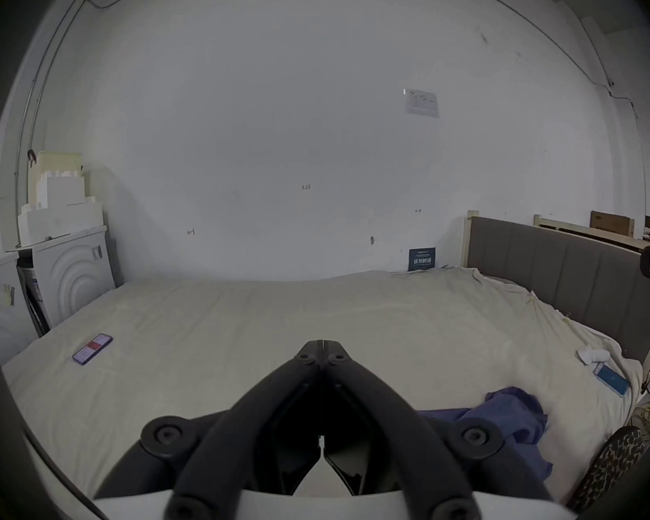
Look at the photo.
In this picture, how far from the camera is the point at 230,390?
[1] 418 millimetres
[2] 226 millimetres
1
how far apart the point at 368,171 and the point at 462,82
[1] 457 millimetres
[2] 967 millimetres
2
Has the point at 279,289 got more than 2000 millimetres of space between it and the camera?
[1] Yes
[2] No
2
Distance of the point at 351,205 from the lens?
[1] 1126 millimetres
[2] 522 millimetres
1
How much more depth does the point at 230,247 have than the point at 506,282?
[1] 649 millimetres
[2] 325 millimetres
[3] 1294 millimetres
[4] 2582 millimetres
2
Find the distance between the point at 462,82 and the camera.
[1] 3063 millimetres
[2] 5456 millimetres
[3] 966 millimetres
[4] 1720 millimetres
3
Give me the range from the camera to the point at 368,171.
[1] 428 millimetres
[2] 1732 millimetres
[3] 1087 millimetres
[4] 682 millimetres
3
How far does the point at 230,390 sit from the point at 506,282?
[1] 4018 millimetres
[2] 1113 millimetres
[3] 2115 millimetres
2
